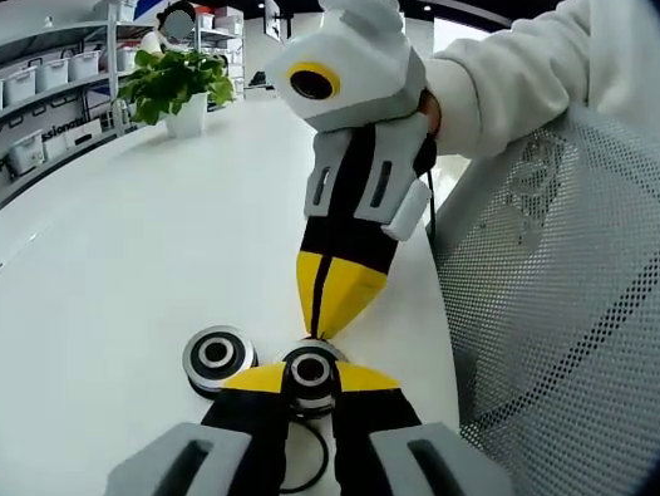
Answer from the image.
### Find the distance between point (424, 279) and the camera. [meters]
That's 0.210m.

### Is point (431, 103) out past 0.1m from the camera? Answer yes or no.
yes

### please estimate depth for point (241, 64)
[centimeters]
I'd estimate 360.2cm.

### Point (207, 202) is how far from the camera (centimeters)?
It's about 30.9cm away.

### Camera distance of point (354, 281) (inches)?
The depth is 5.1in.

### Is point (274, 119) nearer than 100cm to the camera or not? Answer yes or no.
yes

